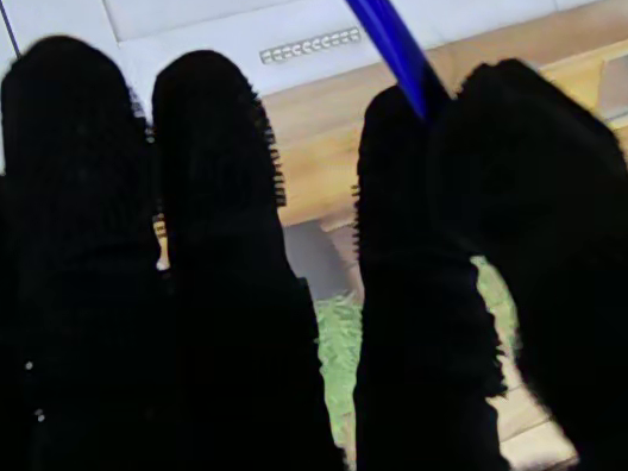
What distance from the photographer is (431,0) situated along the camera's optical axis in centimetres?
41.9

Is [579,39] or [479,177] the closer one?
[479,177]

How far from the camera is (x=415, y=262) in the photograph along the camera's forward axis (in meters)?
0.117

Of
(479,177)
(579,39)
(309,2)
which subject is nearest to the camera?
(479,177)

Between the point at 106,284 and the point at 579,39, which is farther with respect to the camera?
the point at 579,39

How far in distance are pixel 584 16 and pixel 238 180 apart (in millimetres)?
444

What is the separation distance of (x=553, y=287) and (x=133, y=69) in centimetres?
31.4

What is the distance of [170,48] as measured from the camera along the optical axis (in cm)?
34.8

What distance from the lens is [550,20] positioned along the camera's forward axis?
456mm

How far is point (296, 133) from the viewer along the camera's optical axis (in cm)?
39.0

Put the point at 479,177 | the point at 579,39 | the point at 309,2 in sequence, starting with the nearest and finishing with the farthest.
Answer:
the point at 479,177
the point at 309,2
the point at 579,39

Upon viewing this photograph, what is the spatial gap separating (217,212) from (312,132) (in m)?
0.305

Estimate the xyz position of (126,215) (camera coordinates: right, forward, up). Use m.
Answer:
(-0.025, 0.083, 0.003)

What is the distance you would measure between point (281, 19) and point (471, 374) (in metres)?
0.304

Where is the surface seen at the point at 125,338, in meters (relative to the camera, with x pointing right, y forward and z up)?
(-0.023, 0.078, -0.013)

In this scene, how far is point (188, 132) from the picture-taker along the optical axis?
3.82 inches

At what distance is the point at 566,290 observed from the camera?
0.214 ft

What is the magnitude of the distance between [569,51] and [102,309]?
1.488ft

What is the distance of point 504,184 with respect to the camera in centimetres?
7.6

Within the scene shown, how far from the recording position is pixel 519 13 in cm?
44.6

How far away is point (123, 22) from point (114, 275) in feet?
0.959

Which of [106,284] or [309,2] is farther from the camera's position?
[309,2]

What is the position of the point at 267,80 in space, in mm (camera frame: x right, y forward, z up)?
(-28, 378, 92)
